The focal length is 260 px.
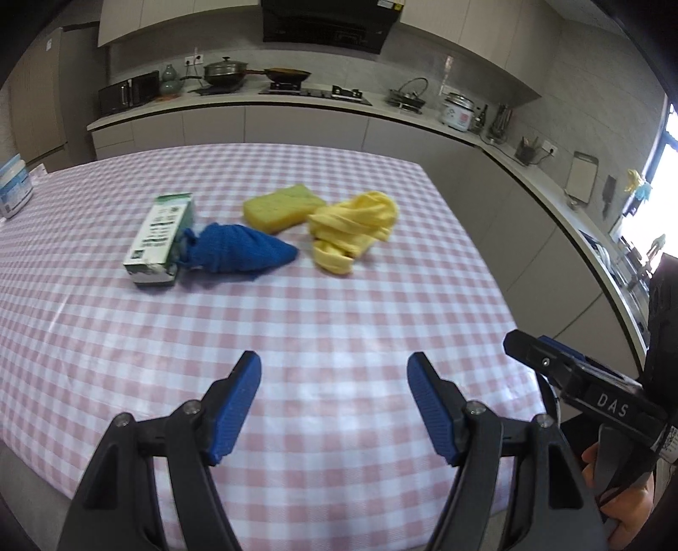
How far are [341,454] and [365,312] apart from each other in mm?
136

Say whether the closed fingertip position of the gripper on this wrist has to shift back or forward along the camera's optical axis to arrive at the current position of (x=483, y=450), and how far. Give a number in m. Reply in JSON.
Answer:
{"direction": "back", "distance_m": 0.077}

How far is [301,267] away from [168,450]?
0.780 feet

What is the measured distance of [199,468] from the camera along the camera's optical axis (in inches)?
1.94

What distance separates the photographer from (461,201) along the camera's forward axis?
175.9 cm

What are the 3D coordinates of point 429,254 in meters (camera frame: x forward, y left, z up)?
(0.335, -0.136, 0.046)

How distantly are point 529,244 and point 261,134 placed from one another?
174.0 cm

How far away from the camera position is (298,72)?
4.193 feet

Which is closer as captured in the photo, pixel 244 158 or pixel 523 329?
pixel 244 158

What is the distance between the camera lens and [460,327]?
261 millimetres

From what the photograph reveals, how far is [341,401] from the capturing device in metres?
0.194

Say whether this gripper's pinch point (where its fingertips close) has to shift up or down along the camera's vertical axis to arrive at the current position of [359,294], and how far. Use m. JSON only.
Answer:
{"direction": "up", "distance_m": 0.028}

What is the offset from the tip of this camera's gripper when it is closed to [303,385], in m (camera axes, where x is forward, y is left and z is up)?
(0.068, 0.022, -0.044)

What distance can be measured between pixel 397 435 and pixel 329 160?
49.2 cm

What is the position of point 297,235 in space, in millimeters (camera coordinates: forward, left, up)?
(313, 42, 65)

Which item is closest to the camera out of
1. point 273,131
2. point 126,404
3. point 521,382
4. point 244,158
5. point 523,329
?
point 126,404

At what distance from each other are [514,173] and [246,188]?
160.0 cm

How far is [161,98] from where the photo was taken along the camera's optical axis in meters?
1.222

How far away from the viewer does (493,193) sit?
1.402m

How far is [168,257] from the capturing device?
22.3 centimetres

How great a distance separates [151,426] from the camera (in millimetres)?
65

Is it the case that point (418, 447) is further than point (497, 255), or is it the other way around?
point (497, 255)

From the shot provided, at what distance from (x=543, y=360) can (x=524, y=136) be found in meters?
2.350

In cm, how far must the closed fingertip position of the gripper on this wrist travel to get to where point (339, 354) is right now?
9.4

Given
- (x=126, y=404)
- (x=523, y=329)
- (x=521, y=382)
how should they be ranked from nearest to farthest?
(x=126, y=404), (x=521, y=382), (x=523, y=329)

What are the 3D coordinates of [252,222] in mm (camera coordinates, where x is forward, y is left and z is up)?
(303, 97, 81)

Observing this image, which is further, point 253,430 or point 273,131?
point 273,131
